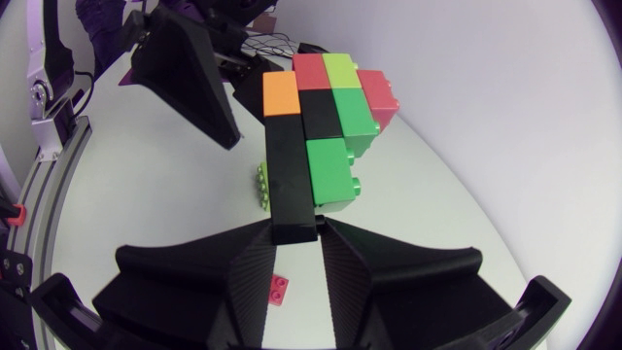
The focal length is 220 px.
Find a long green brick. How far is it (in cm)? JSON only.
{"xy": [360, 125], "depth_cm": 12.7}
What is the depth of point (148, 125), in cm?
33.3
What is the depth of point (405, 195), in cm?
39.4
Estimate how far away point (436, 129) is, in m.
0.60
